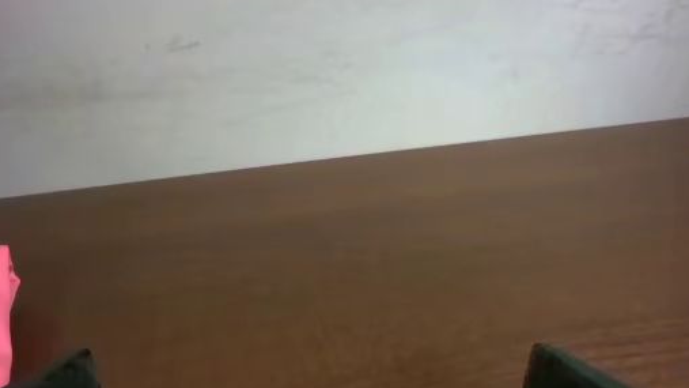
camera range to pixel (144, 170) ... 58.6 centimetres
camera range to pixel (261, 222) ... 48.9 centimetres
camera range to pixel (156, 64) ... 53.4 centimetres
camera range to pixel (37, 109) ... 52.0 centimetres
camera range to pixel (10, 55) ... 48.9 centimetres
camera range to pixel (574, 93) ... 69.2 centimetres
